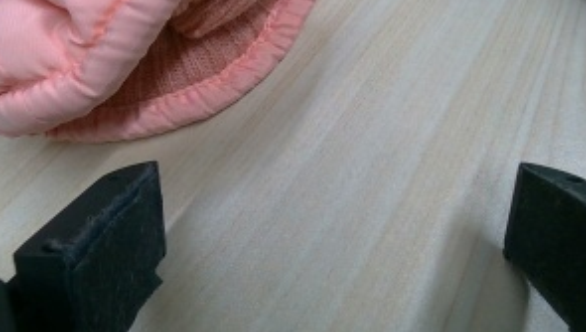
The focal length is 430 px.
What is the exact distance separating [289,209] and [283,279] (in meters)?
0.017

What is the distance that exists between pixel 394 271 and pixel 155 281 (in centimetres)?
5.4

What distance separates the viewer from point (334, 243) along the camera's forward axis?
0.339 ft

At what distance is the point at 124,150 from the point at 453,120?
90 millimetres

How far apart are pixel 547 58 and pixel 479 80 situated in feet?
0.079

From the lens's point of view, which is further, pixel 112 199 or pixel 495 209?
pixel 495 209

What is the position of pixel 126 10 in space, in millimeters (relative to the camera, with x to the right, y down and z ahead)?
(-31, -29, 81)

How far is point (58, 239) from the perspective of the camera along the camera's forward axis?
0.201ft

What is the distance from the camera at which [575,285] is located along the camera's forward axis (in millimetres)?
73

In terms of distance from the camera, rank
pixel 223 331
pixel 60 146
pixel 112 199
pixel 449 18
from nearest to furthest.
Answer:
pixel 112 199, pixel 223 331, pixel 60 146, pixel 449 18

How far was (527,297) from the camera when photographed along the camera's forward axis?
9.7 cm

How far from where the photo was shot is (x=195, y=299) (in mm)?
98

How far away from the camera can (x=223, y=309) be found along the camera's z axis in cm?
9.7

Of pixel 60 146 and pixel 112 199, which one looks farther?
pixel 60 146

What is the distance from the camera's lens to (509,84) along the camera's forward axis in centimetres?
12.4

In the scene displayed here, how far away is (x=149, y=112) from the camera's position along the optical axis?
113mm

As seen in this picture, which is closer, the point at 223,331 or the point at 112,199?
the point at 112,199

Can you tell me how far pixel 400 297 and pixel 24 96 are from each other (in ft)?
0.294

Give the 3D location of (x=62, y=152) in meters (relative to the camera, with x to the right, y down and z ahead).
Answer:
(-0.061, -0.004, 0.115)

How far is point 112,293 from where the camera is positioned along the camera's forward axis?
70 millimetres

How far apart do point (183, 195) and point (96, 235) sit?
0.145ft

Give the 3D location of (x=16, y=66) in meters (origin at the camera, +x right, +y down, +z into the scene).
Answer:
(-0.054, -0.019, 0.084)

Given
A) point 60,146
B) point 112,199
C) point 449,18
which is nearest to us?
point 112,199
